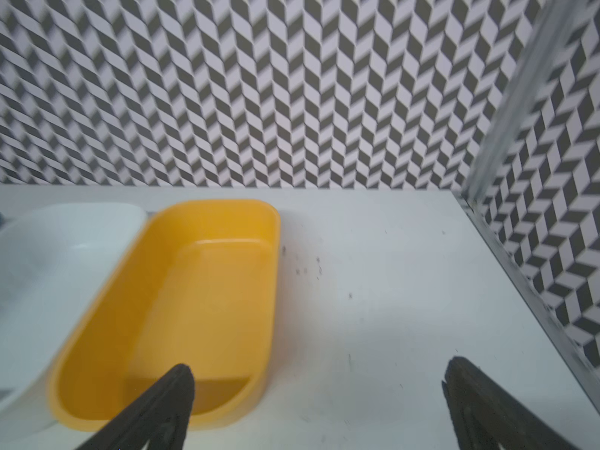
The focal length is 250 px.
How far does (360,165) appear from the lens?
1.555ft

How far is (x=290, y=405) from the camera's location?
233mm

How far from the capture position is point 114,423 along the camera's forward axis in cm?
6.3

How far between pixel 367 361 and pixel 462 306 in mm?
152

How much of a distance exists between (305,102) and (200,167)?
0.231m

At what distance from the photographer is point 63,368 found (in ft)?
0.662

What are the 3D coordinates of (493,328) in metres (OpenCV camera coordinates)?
(0.234, 0.118, 0.294)

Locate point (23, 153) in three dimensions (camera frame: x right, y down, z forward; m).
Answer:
(-0.526, -0.126, 0.500)

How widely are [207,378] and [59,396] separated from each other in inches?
4.40

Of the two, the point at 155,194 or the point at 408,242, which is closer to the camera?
the point at 408,242

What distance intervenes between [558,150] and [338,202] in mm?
320

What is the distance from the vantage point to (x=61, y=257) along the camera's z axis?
37.4cm

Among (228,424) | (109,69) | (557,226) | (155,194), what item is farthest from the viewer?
(155,194)

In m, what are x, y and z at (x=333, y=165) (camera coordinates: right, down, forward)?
(0.066, -0.103, 0.477)

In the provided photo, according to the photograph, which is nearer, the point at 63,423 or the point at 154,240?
the point at 63,423

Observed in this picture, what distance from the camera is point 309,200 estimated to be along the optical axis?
0.504m

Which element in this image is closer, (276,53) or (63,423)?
(63,423)

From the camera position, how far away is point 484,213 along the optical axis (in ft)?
1.507

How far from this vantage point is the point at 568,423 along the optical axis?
0.696 feet

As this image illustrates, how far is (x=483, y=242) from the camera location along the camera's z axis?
1.347ft

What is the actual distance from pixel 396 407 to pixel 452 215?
346 millimetres

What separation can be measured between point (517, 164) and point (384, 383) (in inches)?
14.91

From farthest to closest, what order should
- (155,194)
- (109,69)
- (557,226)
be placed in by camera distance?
(155,194), (109,69), (557,226)
